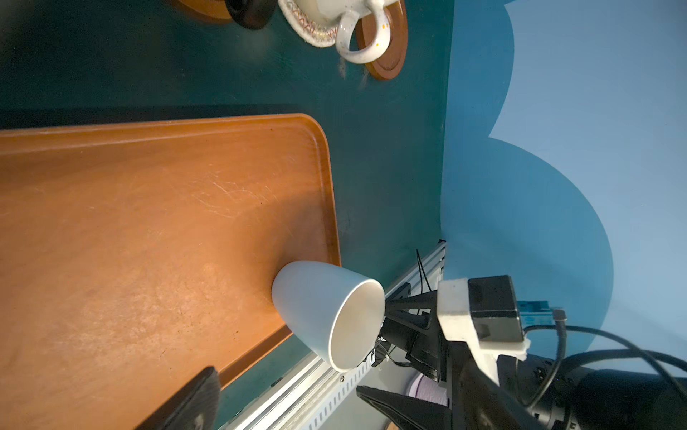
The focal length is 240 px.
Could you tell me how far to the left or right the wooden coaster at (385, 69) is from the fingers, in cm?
Right by 6.8 cm.
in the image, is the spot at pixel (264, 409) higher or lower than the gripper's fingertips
Lower.
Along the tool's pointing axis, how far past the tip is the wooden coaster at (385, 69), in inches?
Approximately 12.9 in.
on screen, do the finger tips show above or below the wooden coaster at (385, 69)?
Below.
